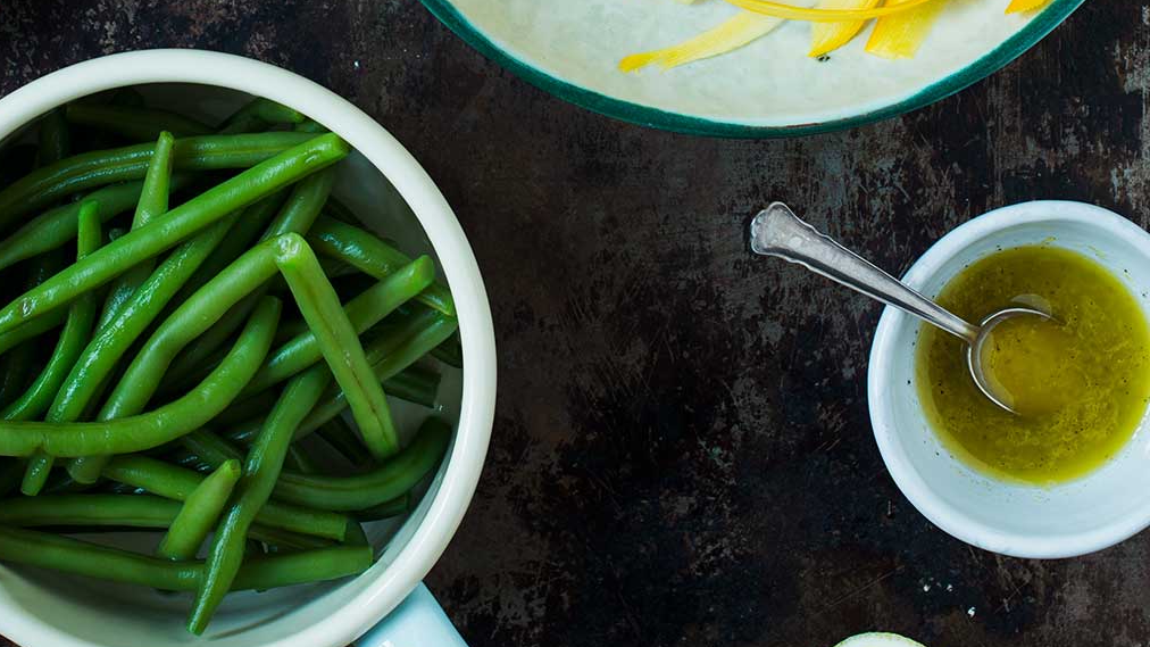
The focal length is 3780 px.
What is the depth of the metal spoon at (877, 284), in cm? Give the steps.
Edges: (780, 203), (1051, 323)
True size parallel to the image plane ≈ 7.8 cm
Size in pixels = √((1051 - 780)² + (323 - 203)²) = 296 px
Distance from the camera = focal length × true size / size in pixels = 3780 × 7.8 / 296 = 99.6 cm
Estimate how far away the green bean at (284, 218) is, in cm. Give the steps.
Edges: (332, 169), (169, 383)
True size parallel to the image plane ≈ 6.7 cm
Size in pixels = √((332 - 169)² + (383 - 169)²) = 269 px
Distance from the camera = focal length × true size / size in pixels = 3780 × 6.7 / 269 = 94.1 cm
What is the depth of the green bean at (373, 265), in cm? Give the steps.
Edges: (310, 229), (451, 297)
True size parallel to the image plane ≈ 3.9 cm
Size in pixels = √((451 - 310)² + (297 - 229)²) = 157 px
Distance from the camera = focal length × true size / size in pixels = 3780 × 3.9 / 157 = 93.9 cm
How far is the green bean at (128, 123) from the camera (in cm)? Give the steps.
Edges: (64, 109), (209, 130)
True size parallel to the image plane ≈ 3.7 cm
Size in pixels = √((209 - 64)² + (130 - 109)²) = 147 px
Distance from the camera = focal length × true size / size in pixels = 3780 × 3.7 / 147 = 95.1 cm
